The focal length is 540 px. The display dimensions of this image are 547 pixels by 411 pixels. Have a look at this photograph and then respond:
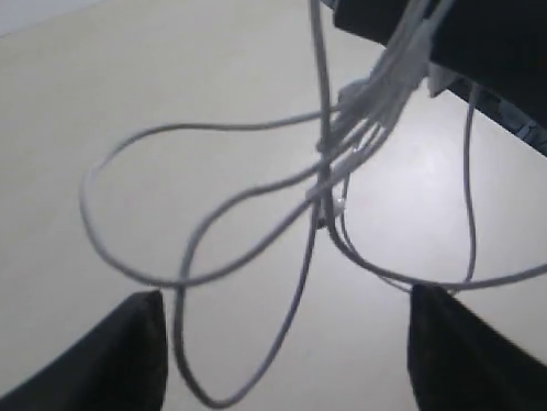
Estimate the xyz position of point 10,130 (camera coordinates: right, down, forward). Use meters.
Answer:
(-0.239, -0.069, 0.495)

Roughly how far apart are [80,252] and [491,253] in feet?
1.423

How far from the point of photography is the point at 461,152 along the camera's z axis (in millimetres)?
712

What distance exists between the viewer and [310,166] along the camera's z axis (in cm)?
58.8

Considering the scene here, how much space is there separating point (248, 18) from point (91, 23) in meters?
0.217

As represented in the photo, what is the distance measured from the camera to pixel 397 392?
46.3 cm

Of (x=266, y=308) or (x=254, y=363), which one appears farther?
(x=266, y=308)

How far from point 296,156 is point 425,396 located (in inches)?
19.65

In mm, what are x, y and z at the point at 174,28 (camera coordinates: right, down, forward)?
(-124, -222, 670)

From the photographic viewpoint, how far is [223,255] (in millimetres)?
488

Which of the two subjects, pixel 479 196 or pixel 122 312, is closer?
pixel 122 312

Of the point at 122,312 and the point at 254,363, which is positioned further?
the point at 254,363

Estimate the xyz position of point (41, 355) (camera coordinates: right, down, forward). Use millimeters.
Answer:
(-162, 104, 388)

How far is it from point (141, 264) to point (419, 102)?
0.474 meters

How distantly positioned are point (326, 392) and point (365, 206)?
0.711 ft

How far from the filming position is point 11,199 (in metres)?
0.454

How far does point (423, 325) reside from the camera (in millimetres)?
108

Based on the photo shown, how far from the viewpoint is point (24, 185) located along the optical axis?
0.465 meters

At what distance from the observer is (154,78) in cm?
60.1

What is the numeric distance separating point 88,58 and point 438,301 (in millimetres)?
563

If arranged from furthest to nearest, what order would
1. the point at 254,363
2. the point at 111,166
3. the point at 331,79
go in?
1. the point at 331,79
2. the point at 111,166
3. the point at 254,363

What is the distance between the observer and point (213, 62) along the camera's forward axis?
65.6cm

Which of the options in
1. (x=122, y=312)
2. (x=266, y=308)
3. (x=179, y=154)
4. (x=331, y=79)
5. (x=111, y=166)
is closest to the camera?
(x=122, y=312)
